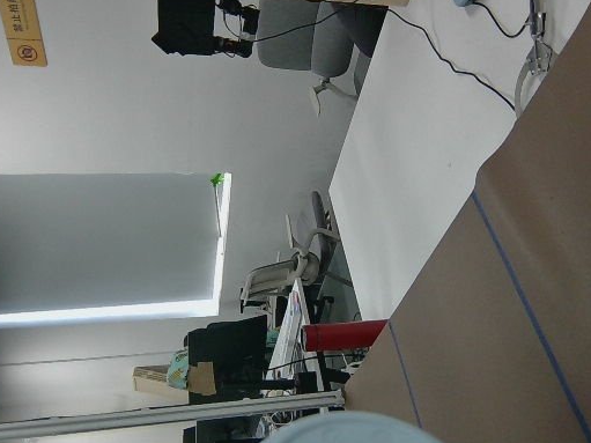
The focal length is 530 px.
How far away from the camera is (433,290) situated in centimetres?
90.4

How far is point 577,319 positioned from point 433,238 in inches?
20.96

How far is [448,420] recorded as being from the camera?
2.845 ft

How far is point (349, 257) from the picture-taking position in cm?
161.7

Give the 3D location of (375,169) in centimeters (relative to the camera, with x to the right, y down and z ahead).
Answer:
(21.1, -13.8, 141.1)

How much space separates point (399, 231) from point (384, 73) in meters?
0.402

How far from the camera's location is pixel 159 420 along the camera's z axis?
1283 mm

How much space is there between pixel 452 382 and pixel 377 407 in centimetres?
34.7

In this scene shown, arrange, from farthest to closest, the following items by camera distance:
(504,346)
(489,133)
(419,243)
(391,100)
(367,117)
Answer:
(367,117), (391,100), (419,243), (489,133), (504,346)

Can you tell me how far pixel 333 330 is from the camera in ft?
4.222

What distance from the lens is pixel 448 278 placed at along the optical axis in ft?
2.807

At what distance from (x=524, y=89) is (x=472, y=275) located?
0.297 meters

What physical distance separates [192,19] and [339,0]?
320mm

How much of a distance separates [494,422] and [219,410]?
744 mm

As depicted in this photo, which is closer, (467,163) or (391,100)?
(467,163)

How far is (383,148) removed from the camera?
1.357 meters

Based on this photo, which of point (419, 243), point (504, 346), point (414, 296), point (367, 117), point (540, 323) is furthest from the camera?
point (367, 117)

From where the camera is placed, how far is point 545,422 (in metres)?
0.642

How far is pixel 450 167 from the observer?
1.038 m

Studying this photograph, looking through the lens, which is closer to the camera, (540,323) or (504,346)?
(540,323)

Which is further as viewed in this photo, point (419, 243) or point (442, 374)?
point (419, 243)

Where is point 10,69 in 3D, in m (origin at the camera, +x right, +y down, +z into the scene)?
(-1.393, -0.742, 2.627)

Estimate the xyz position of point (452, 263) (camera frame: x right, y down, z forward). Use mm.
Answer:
(248, 66, 842)
